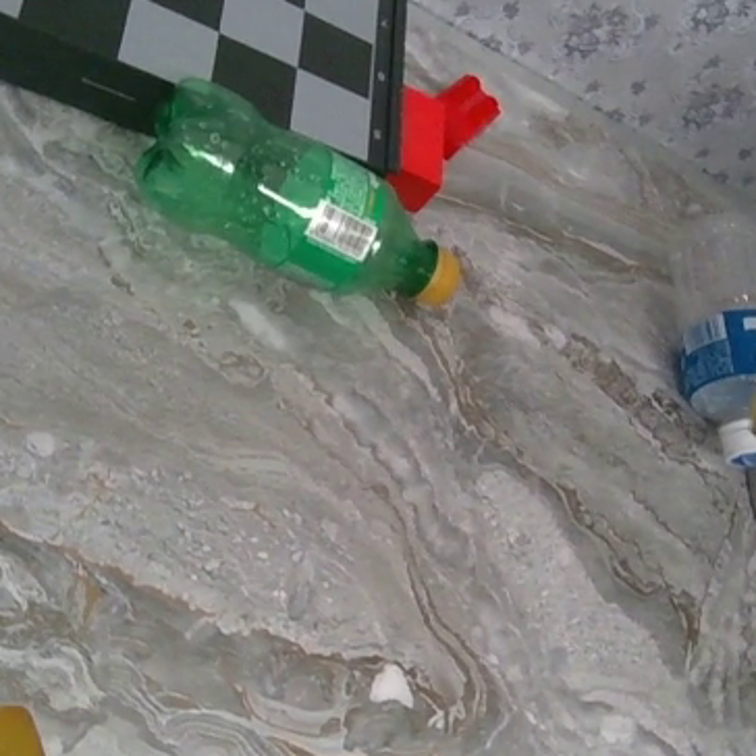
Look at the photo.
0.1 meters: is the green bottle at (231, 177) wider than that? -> No.
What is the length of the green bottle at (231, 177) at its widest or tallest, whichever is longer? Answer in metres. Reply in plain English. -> It measures roughly 0.160 meters.
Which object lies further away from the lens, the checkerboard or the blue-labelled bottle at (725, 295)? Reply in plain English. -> The blue-labelled bottle, I'd say.
